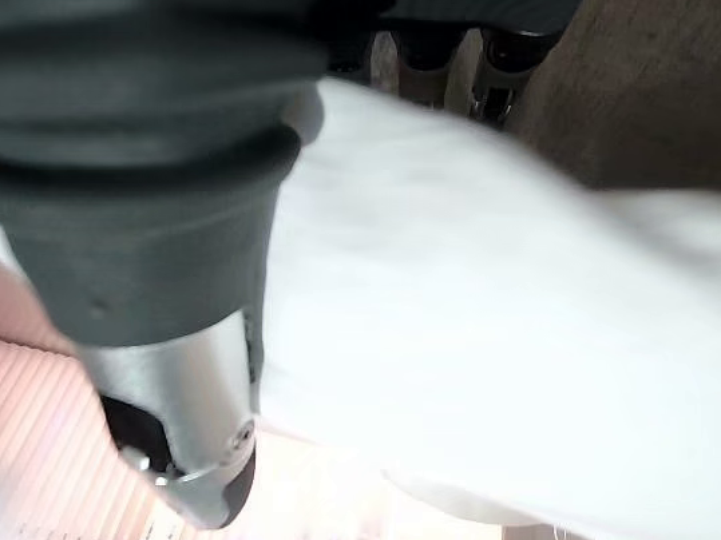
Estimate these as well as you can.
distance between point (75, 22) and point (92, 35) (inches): 0.2
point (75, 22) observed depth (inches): 4.0
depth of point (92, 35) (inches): 4.0
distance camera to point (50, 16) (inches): 4.0
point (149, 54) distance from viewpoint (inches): 4.2
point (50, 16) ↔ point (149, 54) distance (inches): 0.9
